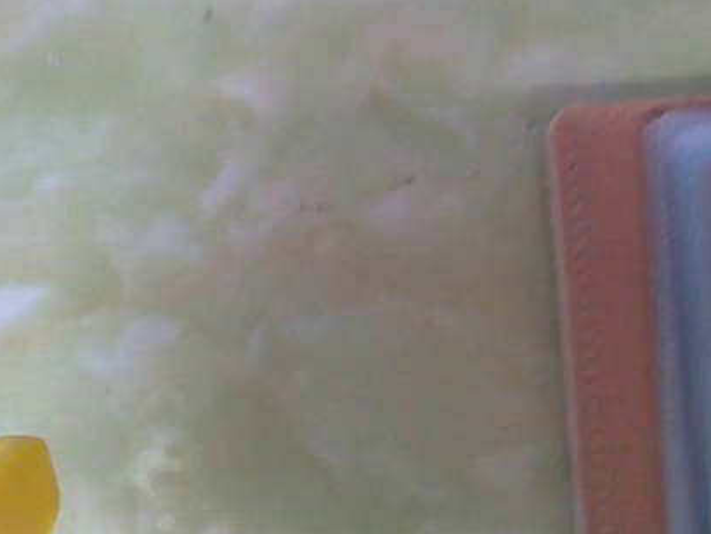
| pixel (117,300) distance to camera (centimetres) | 12.6 |
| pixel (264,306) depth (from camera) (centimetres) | 12.3 |
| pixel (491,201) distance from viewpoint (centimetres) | 11.8 |
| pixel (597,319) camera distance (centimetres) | 11.7 |
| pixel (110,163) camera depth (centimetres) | 12.5 |
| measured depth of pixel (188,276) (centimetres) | 12.4 |
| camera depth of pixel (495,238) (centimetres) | 11.8 |
